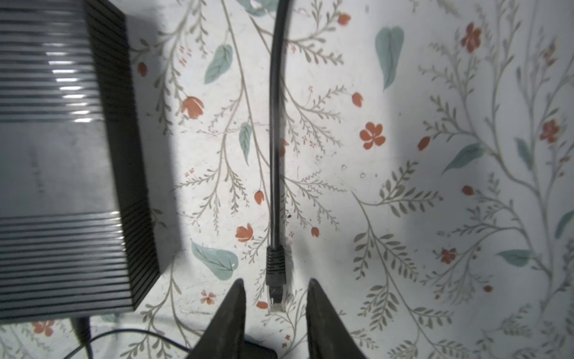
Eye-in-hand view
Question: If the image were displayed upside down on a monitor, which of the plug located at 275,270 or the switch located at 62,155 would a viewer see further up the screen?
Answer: the plug

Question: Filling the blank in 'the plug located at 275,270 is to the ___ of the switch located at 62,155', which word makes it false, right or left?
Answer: left

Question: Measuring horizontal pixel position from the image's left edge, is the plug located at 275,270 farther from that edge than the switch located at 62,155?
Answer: yes

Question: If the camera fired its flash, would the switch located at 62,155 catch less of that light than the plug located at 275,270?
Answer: no

